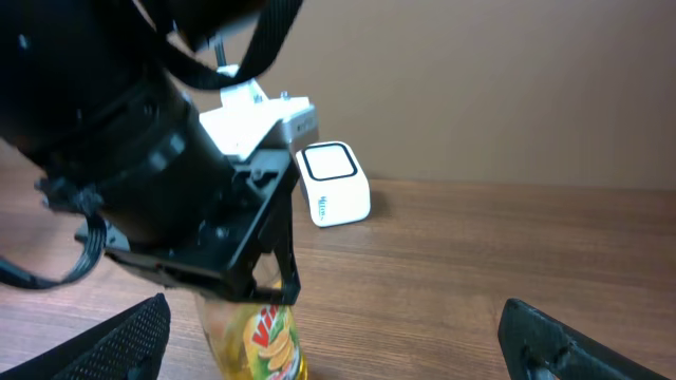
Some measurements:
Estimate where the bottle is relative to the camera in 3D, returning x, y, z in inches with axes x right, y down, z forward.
(-1.9, 3.1, 7.6)
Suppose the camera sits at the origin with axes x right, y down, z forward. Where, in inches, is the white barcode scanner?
(0.0, -0.2, 19.0)
